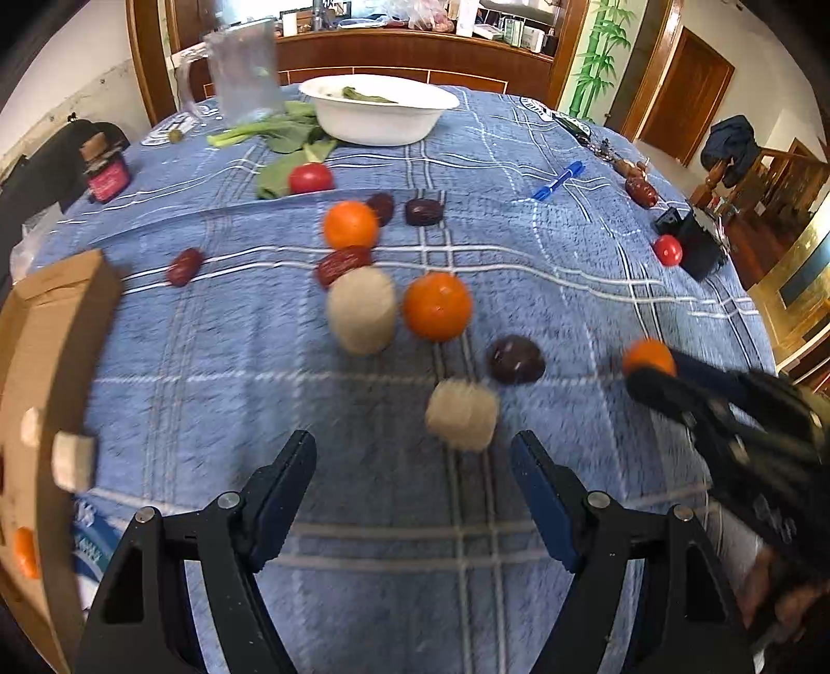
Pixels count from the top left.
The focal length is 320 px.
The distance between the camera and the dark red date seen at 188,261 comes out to 16 cm.
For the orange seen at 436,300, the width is 3 cm.
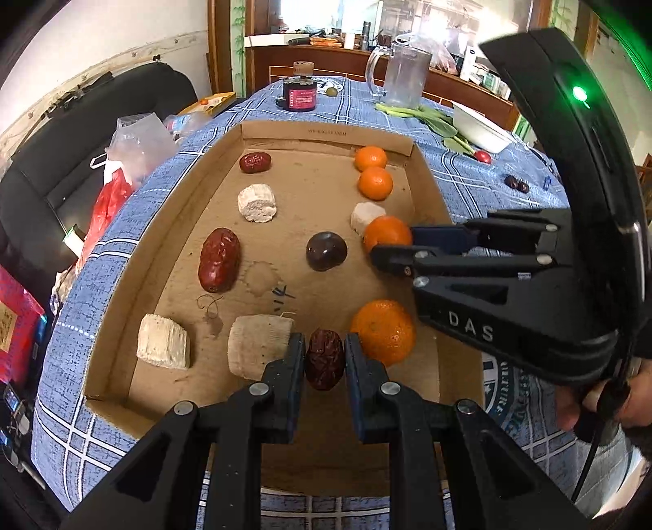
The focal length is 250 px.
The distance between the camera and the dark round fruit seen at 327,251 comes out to 16 cm.
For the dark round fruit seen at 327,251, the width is 3 cm.
